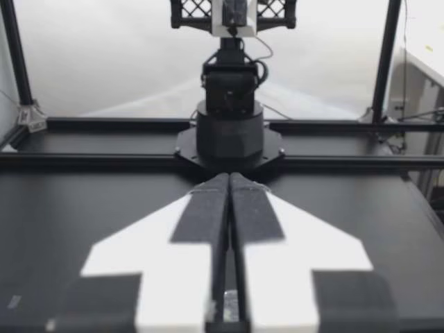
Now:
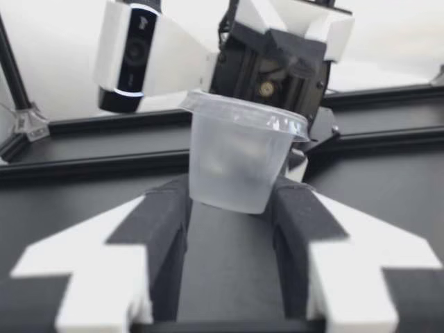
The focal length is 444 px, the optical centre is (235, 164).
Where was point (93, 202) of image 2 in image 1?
[93, 190]
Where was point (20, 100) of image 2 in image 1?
[25, 96]
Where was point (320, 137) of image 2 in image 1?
[270, 156]
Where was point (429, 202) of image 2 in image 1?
[339, 211]
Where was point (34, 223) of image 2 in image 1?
[48, 202]
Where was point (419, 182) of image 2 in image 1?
[335, 196]
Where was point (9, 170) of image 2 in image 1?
[19, 157]
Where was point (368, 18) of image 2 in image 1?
[317, 63]
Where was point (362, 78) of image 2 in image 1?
[308, 109]
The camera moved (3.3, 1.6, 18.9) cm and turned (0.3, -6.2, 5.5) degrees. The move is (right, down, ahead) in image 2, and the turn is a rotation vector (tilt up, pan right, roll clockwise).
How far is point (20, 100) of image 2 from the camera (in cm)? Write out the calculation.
Same point in image 1: (25, 96)
Lens distortion: small
With the camera's turn undone = (25, 96) rotated by (-0.3, 6.2, -5.5) degrees = (76, 119)
Shift in x = 76 - 20 = 56 px
Pixels from centre = 76 - 235 = -159 px
Depth = (focal length * move right - pixels from centre * move ahead) / shift = (444 * 3.3 - (-159) * 18.9) / 56 = (1465.2 - (-3005.1)) / 56 = 4470.3 / 56 = 79.8 cm
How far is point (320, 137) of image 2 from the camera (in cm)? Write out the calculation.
Same point in image 1: (270, 156)
Lens distortion: small
With the camera's turn undone = (270, 156) rotated by (-0.3, 6.2, -5.5) degrees = (318, 153)
Shift in y = 153 - 137 = 16 px
Pixels from centre = 153 - 164 = -11 px
Depth = (focal length * move down - pixels from centre * move ahead) / shift = (444 * 1.6 - (-11) * 18.9) / 16 = (710.4 - (-207.9)) / 16 = 918.3 / 16 = 57.4 cm
